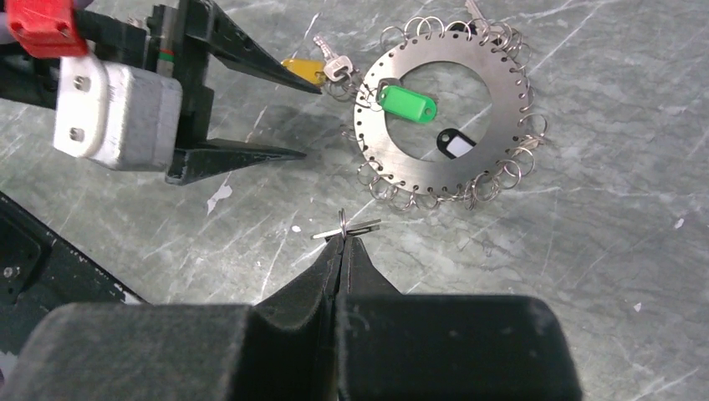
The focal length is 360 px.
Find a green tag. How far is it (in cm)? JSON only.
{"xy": [402, 102], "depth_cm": 30.3}
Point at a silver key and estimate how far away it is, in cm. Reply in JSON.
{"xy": [338, 68], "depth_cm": 32.2}
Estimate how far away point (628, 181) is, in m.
0.267
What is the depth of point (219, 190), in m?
0.338
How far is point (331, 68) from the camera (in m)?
0.322
